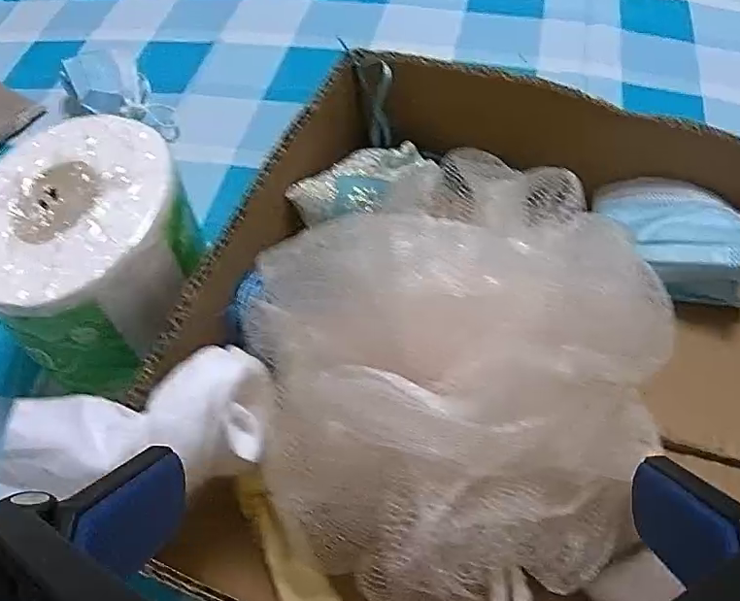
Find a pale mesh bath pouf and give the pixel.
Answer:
[466,346]

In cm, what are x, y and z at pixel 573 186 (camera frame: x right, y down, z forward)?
(6.6, -3.7, 22.8)

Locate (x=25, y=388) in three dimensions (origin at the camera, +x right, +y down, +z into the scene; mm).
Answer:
(-173, 44, 332)

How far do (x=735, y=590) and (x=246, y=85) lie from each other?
42.2cm

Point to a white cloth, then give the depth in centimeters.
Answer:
[146,423], 21.8 centimeters

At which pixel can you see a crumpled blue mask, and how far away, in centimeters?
[102, 83], 40.2 centimeters

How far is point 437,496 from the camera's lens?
7.25 inches

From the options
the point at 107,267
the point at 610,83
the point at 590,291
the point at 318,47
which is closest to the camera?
the point at 590,291

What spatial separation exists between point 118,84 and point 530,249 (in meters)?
0.305

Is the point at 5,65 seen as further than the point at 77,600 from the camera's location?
Yes

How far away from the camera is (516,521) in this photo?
0.190m

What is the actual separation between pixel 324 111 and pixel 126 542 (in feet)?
0.779

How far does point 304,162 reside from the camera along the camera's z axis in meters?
0.316

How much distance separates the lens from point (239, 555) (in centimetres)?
27.1

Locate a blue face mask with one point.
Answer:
(689, 239)

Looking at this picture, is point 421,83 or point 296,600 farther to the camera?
point 421,83

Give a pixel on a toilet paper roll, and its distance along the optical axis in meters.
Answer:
(78, 239), 0.254 meters

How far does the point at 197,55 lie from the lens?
0.461 metres

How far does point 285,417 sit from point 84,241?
0.102m

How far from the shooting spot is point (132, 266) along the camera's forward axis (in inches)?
10.05

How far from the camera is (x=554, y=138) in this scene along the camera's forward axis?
322mm

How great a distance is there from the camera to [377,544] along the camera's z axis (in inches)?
8.45
